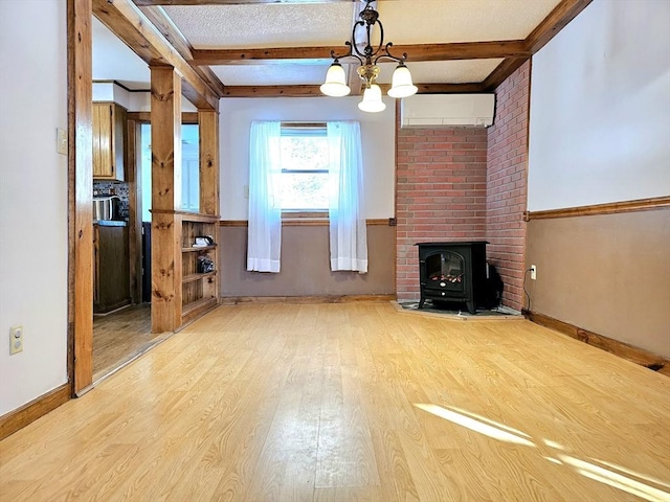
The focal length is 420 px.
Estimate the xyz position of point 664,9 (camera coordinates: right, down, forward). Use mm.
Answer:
(1735, -1272, 2188)

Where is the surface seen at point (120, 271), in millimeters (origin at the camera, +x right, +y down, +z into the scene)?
(-2303, 220, 4465)

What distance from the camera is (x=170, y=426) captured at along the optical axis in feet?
5.32

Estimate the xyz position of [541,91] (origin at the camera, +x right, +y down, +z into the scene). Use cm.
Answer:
(173, -134, 348)

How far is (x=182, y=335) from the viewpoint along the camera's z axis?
3.19m

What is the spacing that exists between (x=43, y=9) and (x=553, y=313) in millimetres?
3660

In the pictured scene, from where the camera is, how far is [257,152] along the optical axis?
452cm

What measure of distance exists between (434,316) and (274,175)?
2.24m

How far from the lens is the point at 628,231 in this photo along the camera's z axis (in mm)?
2445

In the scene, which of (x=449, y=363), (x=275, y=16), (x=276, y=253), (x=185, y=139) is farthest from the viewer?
(x=185, y=139)

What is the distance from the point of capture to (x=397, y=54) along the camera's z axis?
3.59 meters

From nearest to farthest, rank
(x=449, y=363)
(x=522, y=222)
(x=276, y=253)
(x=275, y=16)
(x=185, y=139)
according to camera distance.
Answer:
1. (x=449, y=363)
2. (x=275, y=16)
3. (x=522, y=222)
4. (x=276, y=253)
5. (x=185, y=139)

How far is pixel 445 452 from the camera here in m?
1.42

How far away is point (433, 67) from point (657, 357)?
3.04 metres

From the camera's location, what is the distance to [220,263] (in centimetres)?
465

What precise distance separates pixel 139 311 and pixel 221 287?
2.81 feet

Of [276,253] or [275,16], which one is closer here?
[275,16]

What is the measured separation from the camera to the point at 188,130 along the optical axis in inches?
243

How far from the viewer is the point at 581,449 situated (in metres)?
1.44

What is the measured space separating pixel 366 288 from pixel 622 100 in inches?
114

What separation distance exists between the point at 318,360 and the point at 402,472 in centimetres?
123

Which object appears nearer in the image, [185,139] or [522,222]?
[522,222]

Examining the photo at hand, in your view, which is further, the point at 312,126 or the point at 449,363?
the point at 312,126
